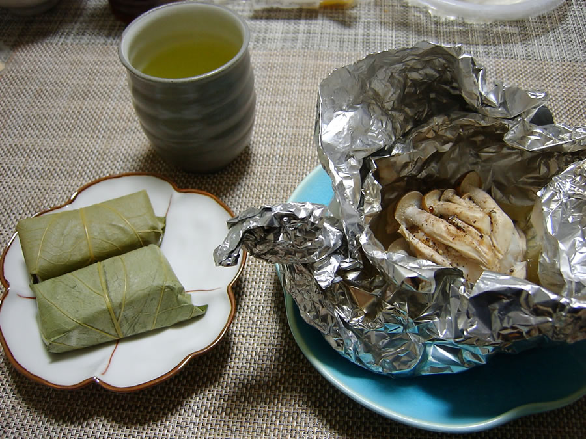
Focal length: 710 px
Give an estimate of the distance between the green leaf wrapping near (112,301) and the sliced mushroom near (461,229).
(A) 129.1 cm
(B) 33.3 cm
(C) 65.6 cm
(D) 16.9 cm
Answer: D
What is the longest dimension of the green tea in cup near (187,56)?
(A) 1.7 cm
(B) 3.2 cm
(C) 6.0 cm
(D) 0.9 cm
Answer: C
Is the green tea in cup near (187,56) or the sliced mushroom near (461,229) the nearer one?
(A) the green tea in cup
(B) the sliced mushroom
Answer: B
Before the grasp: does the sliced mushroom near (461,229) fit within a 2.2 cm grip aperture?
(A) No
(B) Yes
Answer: A
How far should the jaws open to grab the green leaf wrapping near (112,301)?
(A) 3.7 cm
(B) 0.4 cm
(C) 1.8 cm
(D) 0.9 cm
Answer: A
